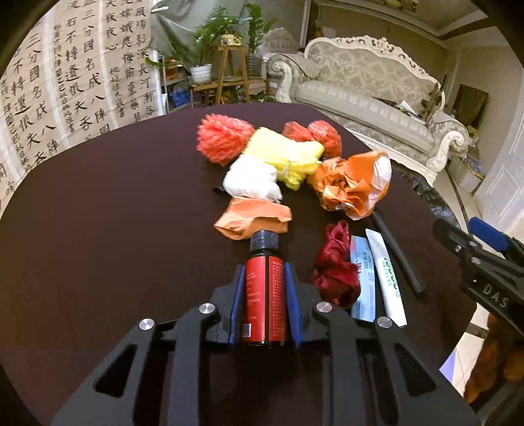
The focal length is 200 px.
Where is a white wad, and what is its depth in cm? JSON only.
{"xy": [252, 179], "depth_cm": 15.9}
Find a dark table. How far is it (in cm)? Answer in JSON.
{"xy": [115, 213], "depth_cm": 16.1}
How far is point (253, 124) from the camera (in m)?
0.303
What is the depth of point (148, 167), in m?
0.211
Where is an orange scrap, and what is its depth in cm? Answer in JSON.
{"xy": [254, 218], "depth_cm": 14.7}
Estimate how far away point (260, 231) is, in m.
0.123
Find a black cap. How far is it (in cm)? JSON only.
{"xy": [265, 240], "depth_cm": 11.9}
